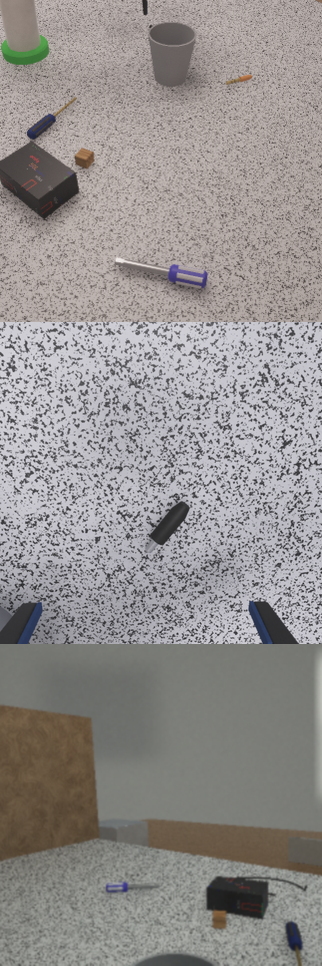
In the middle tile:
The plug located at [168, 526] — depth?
0.206 meters

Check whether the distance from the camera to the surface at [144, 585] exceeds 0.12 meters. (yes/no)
Yes

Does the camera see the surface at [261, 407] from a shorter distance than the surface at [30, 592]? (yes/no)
Yes

